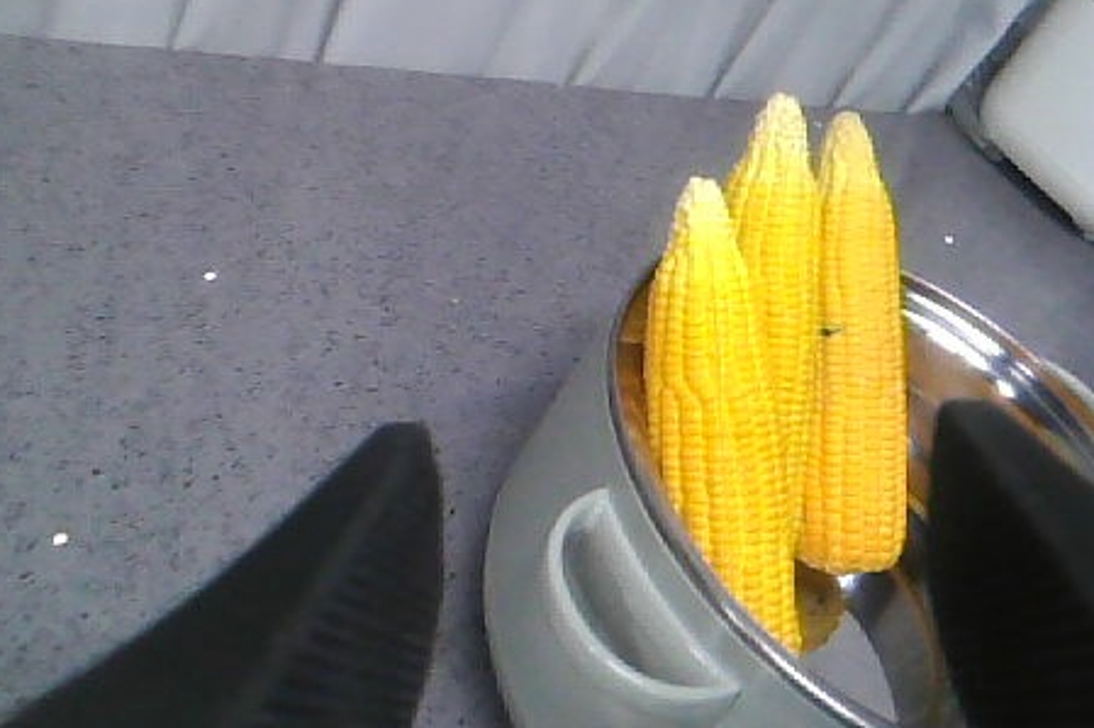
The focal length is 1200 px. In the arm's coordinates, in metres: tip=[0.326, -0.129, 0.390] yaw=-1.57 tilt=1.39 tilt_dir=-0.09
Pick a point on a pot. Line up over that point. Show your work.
Pot: pixel (656, 704)
Where the gripper would land: below the image
Offset right in the image ≈ 0.088 m
Offset up in the image ≈ 0.115 m
Image right, in the arm's axes = (cos(yaw), sin(yaw)) = (cos(-1.57), sin(-1.57)) = (0.001, -1.000)
Image up, in the arm's axes = (-sin(yaw), cos(yaw)) = (1.000, 0.001)
Move = offset right * image right + offset up * image up = 0.088 * (0.001, -1.000) + 0.115 * (1.000, 0.001) = (0.115, -0.088) m
New position = tip + move = (0.326, -0.129) + (0.115, -0.088) = (0.441, -0.217) m
Length of the move = sqrt(0.115^2 + (-0.088)^2) = 0.145 m
Lined up already (within 0.02 m)? 0.145 >= 0.02, so no
